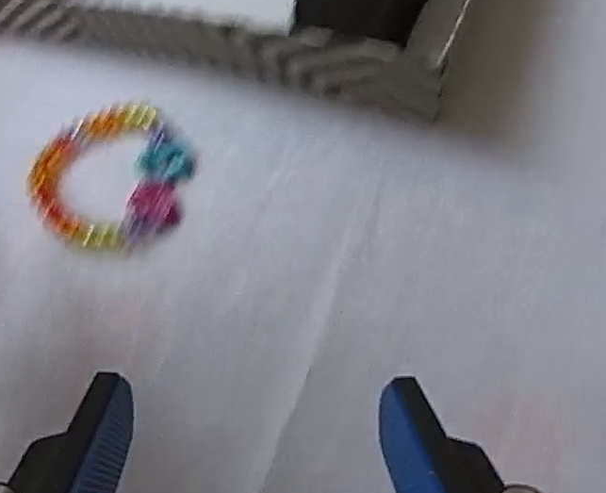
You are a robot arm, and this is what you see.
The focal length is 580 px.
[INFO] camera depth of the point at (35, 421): 8 in.
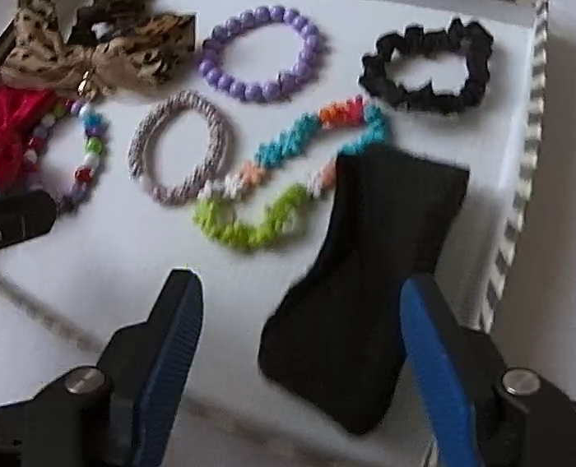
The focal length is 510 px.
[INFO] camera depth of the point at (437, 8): 10 in.
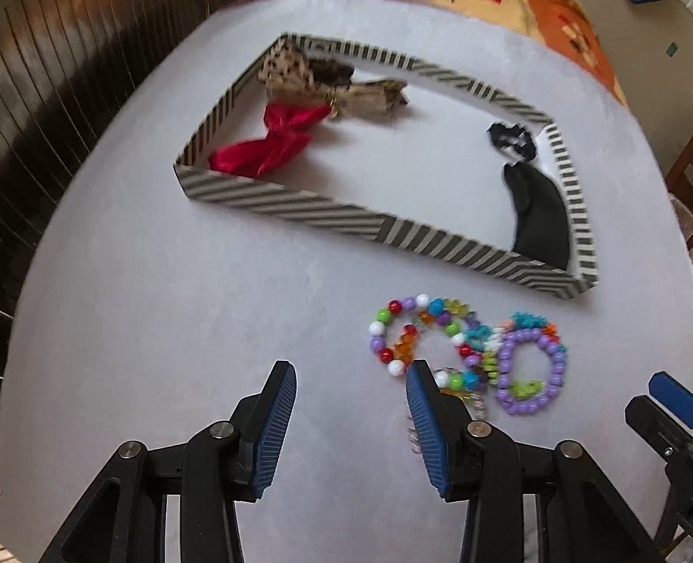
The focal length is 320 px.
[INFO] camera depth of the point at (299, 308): 8 in.
